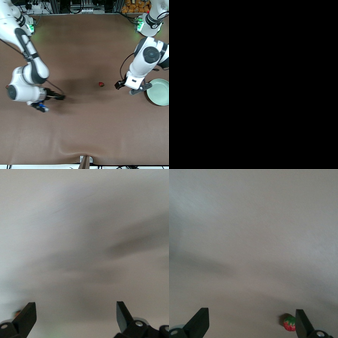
The up/down move of the end effector in its own frame that lines it up with the strawberry at pixel (289, 323) is 85 millimetres down.
The strawberry at pixel (289, 323) is positioned to the gripper's right.
The approach-axis offset between the TCP and the strawberry at pixel (289, 323) is 148 millimetres.
